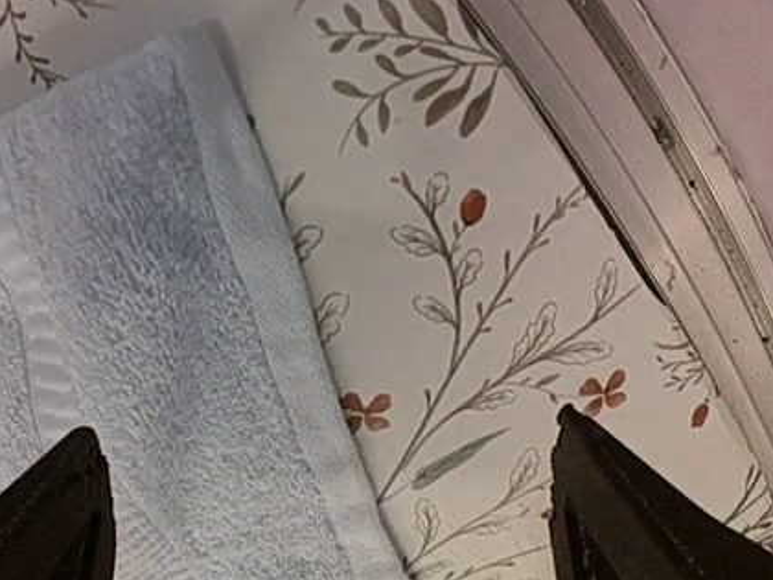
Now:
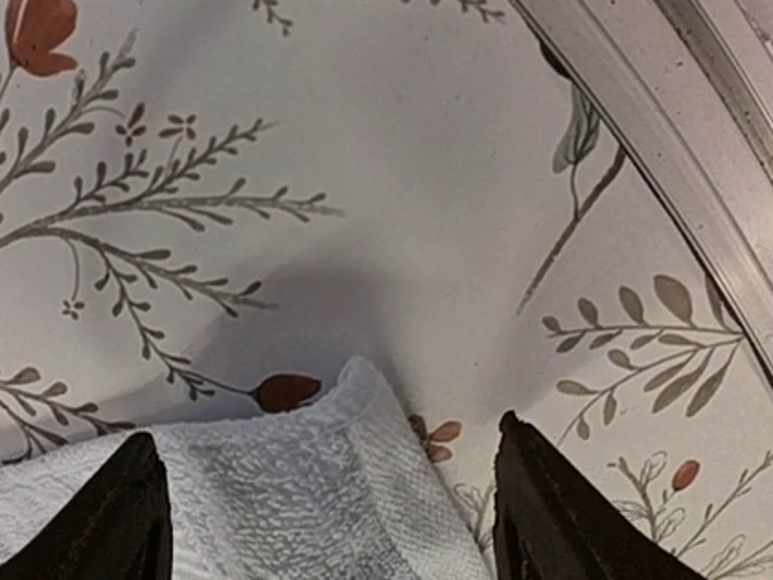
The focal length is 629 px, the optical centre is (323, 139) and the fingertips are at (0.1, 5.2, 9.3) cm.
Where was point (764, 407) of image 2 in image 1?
[541, 142]
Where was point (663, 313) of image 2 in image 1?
[420, 26]
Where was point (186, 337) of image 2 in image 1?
[48, 39]
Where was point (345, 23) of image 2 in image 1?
out of view
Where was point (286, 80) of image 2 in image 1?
out of view
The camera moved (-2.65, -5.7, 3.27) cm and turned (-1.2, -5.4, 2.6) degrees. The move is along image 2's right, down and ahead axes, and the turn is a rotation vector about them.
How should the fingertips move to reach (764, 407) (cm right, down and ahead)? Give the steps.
Match in image 1: (541, 142)
Lens distortion: too large to triangulate
Depth by eye ~ 9.4 cm
Right of the camera ~ 8.7 cm
Down from the camera ~ 5.3 cm
From the fingertips = (right, down, depth) - fingertips = (8.7, 5.3, 9.4) - (0.1, 5.2, 9.3) = (8.6, 0.1, 0.1) cm
Is that point where the fingertips would close? no
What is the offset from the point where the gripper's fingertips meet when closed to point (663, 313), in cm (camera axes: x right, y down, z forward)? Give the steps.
Match in image 1: (420, 26)
Lens distortion: too large to triangulate
Depth by eye ~ 9.3 cm
Right of the camera ~ 5.8 cm
Down from the camera ~ 3.0 cm
From the fingertips = (right, down, depth) - fingertips = (5.8, 3.0, 9.3) - (0.1, 5.2, 9.3) = (5.7, -2.2, 0.0) cm
Is that point where the fingertips would close? no
